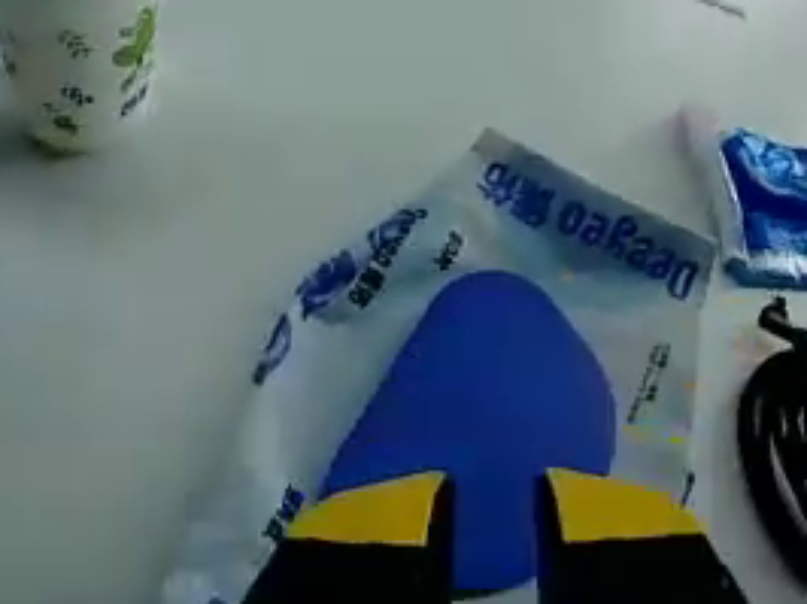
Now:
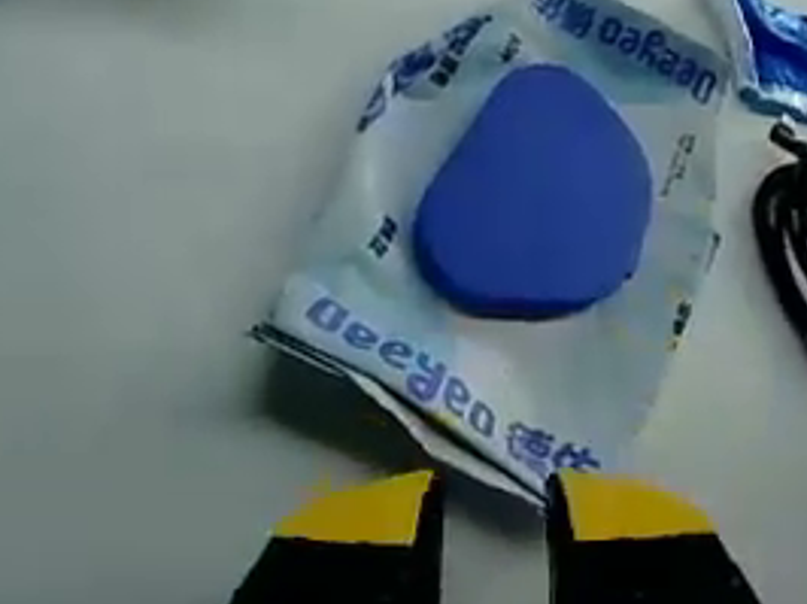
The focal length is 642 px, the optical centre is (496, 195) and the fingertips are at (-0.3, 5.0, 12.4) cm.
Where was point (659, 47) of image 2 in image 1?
[630, 235]
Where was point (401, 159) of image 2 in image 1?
[311, 410]
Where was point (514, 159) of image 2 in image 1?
[450, 396]
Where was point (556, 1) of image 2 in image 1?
[508, 181]
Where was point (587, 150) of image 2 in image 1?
[537, 376]
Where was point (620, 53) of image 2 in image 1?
[582, 244]
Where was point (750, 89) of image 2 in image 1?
[738, 259]
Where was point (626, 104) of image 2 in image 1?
[587, 313]
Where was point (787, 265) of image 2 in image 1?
[772, 476]
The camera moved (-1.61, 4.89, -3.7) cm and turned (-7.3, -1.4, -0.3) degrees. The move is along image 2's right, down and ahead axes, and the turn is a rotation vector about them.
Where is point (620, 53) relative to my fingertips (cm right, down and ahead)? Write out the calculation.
In image 1: (582, 244)
Lens distortion: small
Corrected for the turn = (582, 244) rotated by (7.3, 1.4, 0.3) degrees = (598, 163)
Disparity in y = 163 - 53 = 110 px
Pixels from centre = 163 - 195 = -32 px
Depth = (focal length * move down - pixels from centre * move ahead) / disparity = (642 * 4.89 - (-32) * (-3.7)) / 110 = (3139.38 - 118.4) / 110 = 3020.98 / 110 = 27.5 cm
Right of the camera ≈ 5.5 cm
Down from the camera ≈ -6.3 cm
From the fingertips = (right, down, depth) - fingertips = (5.5, -6.3, 27.5) - (-0.3, 5.0, 12.4) = (5.8, -11.3, 15.1) cm
Would the fingertips close on that exact spot? no
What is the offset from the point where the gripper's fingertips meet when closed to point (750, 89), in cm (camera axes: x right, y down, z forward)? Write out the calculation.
In image 1: (738, 259)
Lens distortion: too large to triangulate
Depth ≈ 30.9 cm
Right of the camera ≈ 13.1 cm
Down from the camera ≈ -5.5 cm
From the fingertips = (right, down, depth) - fingertips = (13.1, -5.5, 30.9) - (-0.3, 5.0, 12.4) = (13.4, -10.5, 18.5) cm
Would the fingertips close on that exact spot? no
